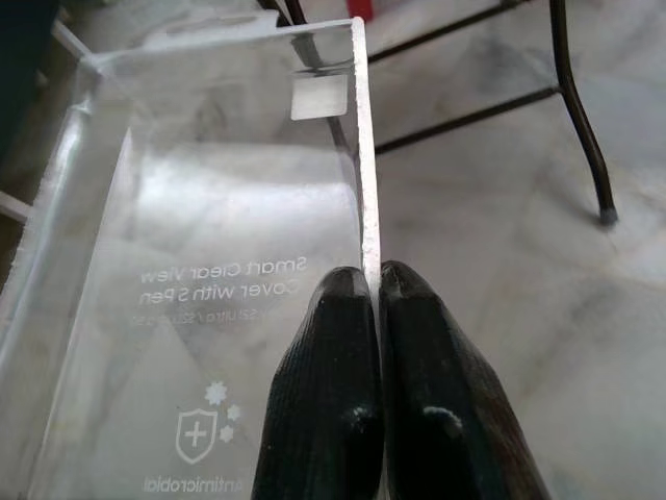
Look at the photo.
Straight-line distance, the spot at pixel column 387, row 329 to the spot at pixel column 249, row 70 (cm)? 11.4 cm.
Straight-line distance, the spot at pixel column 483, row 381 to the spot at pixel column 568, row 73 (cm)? 78.1 cm.
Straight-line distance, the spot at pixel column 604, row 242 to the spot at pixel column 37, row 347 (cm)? 83.6 cm.
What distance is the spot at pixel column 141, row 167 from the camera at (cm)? 15.4 cm.
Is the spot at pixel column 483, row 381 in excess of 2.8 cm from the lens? Yep.
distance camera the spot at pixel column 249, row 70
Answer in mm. 147 mm.
